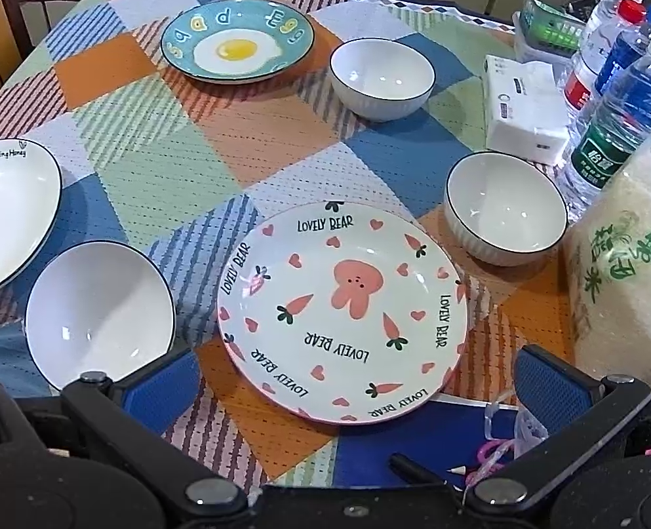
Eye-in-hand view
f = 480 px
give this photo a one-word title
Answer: tableware
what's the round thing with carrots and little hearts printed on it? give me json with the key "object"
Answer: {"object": "plate"}
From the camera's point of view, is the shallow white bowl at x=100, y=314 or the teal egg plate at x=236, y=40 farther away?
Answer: The teal egg plate, I'd say.
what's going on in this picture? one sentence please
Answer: a two-jawed gripper is held over a table with a patchwork-style cloth, set with plates and white bowls, with water bottles and a tissue pack off to the right.
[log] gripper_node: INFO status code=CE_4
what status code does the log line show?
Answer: CE_4
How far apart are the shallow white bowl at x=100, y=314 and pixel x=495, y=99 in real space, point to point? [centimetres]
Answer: Looks like 46.2 centimeters.
